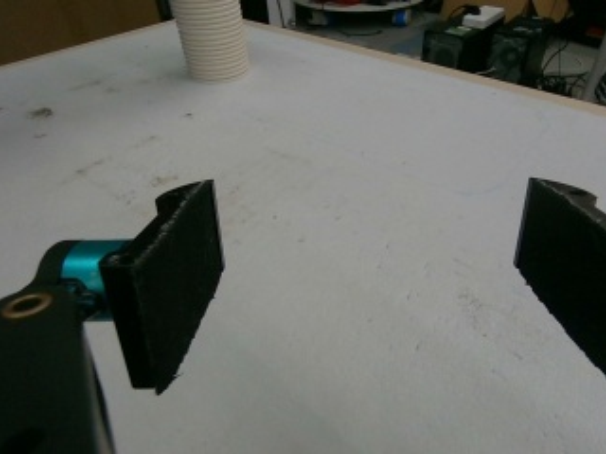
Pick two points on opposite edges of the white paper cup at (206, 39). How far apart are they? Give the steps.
Physical size: about 6.9 cm
Edges: (182, 43), (244, 34)
Apparent size = sqrt((244 - 182)^2 + (43 - 34)^2) = 63 px
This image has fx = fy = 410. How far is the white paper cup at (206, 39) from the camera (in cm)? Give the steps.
Distance = focal length * physical size / apparent size = 410 * 6.9 / 63 = 44.9 cm
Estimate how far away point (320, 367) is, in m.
0.203
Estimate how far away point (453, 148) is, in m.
0.356
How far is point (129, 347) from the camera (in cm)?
7.3
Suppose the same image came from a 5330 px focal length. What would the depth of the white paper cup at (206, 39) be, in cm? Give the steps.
Distance = focal length * physical size / apparent size = 5330 * 6.9 / 63 = 583.8 cm
